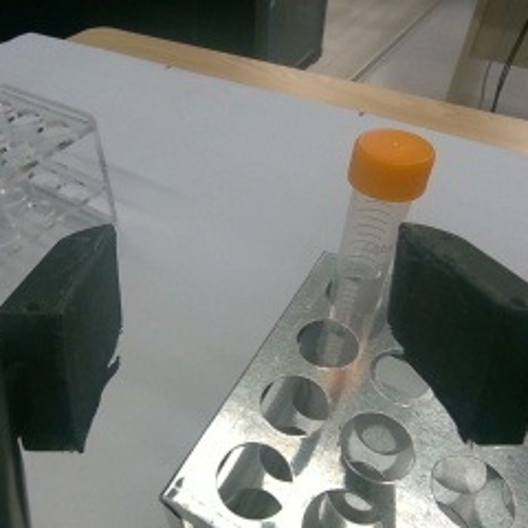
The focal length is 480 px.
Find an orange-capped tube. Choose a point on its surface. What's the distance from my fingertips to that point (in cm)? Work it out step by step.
Where the fingertips would meet: pixel (259, 291), depth: about 11.2 cm
Orange-capped tube: pixel (392, 155), depth: about 12.3 cm
Ahead = object depth - fingertip depth = 12.3 - 11.2 = 1.1 cm
Right of the fingertips: about 3.5 cm
Down from the fingertips: about -3.4 cm
Distance = sqrt(ahead^2 + right^2 + down^2) = sqrt(1.1^2 + 3.5^2 + (-3.4)^2) = 5.0 cm
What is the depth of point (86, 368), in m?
0.081
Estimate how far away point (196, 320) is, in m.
0.247
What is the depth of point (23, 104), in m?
0.269
